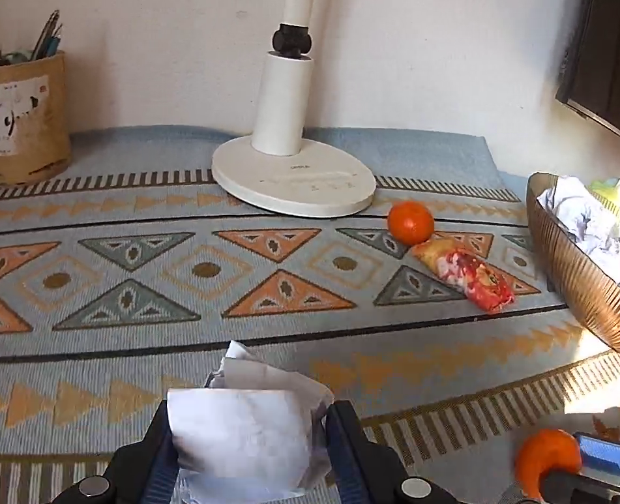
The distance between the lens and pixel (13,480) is 11.6 centimeters.
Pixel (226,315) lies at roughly 22.9 centimeters from the camera.
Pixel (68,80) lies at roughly 34.4 centimeters from the camera.
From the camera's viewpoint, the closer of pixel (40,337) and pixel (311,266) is pixel (40,337).
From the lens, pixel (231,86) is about 41.5 centimeters away.
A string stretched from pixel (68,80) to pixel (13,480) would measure 38.9 centimeters.
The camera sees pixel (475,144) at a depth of 54.7 centimeters.
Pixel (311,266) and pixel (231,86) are 25.0 centimeters apart.
